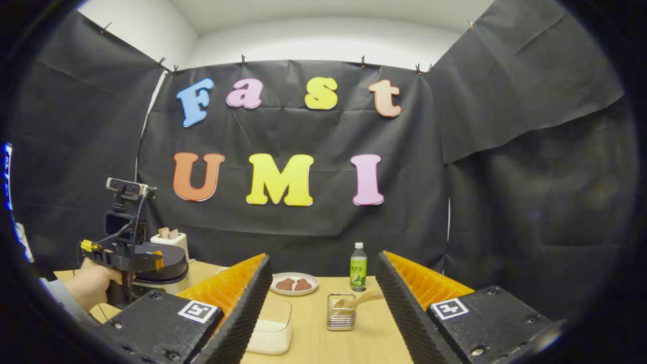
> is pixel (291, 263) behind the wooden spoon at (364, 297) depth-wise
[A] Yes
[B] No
[A] Yes
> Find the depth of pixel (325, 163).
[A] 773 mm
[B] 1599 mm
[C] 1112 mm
[C] 1112 mm
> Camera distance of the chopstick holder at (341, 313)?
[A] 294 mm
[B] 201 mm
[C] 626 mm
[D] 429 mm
[D] 429 mm
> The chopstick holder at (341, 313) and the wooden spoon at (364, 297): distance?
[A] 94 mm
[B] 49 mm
[A] 94 mm
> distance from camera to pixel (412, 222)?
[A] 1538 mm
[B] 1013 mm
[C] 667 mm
[B] 1013 mm
